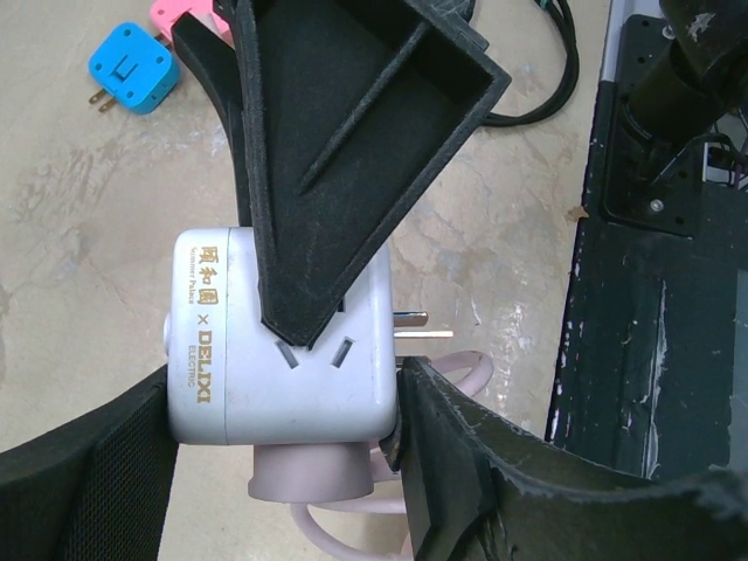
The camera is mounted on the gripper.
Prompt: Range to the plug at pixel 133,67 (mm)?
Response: 396 millimeters

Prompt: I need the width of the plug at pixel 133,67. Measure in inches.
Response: 2.7 inches

